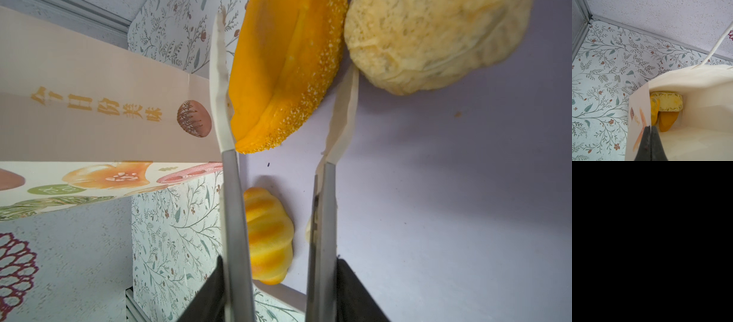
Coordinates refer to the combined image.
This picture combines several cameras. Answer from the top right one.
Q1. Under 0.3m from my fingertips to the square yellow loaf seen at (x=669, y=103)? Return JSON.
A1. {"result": true}

